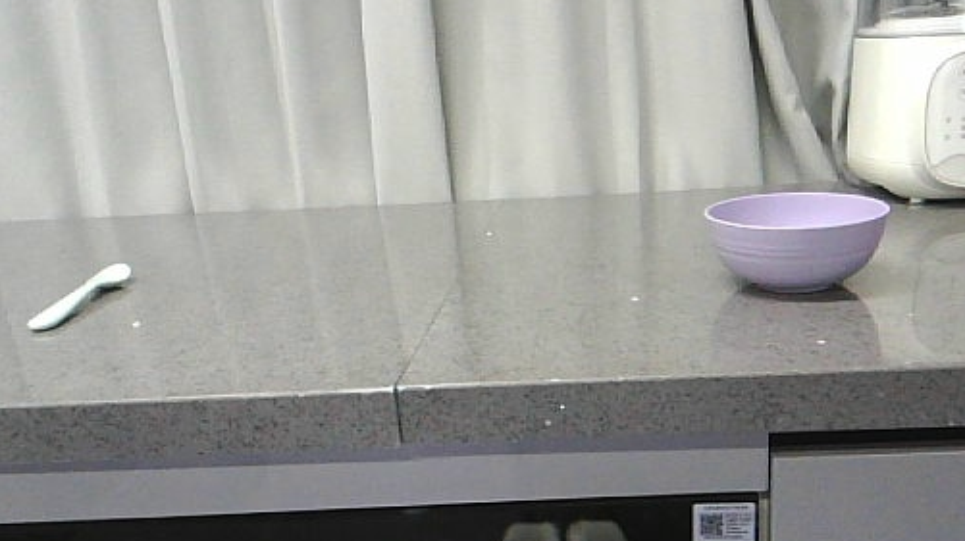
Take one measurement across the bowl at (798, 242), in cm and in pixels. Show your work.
Real size ≈ 11.5 cm
Opposite edges: (713, 242), (877, 242)
Apparent size = 877 - 713 = 164 px
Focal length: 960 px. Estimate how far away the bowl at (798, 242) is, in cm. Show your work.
Depth = focal length * real size / apparent size = 960 * 11.5 / 164 = 67.3 cm
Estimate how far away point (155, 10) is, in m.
1.15
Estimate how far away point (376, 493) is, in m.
0.62
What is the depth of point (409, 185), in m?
1.19
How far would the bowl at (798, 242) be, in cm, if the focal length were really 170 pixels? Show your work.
Depth = focal length * real size / apparent size = 170 * 11.5 / 164 = 11.9 cm
